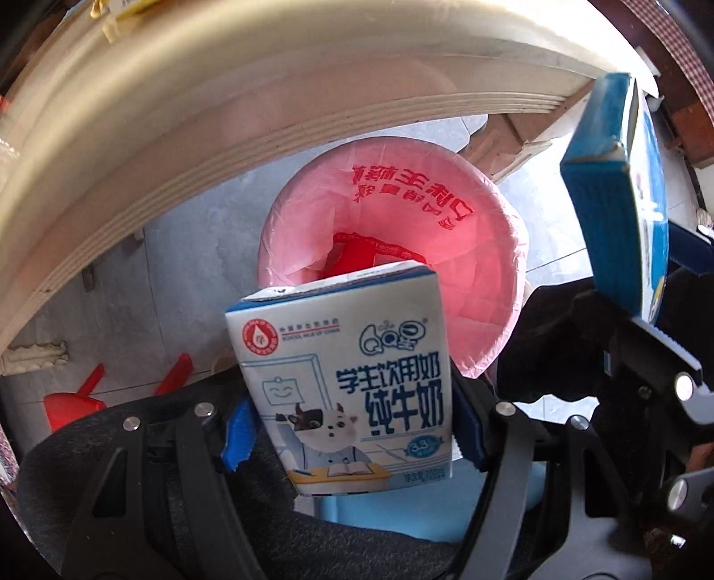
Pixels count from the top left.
Query: Nearer to camera: the pink bag seen at [469, 249], or point [486, 432]?
Result: Point [486, 432]
Query: Nearer to camera: point [500, 103], or point [190, 245]?
Result: Point [500, 103]
Query: Nearer to camera: point [380, 66], or point [278, 223]?
Result: Point [380, 66]
Query: Nearer to camera: point [349, 391], or point [462, 132]?
Result: Point [349, 391]
Query: I'm wondering how far point [462, 132] is from the pink bag seen at [469, 249]. Report lengths in cm.
Result: Approx. 39.5 cm
Query: What distance is there between point [486, 432] and point [278, 223] in cm?
Result: Approx. 22.3 cm
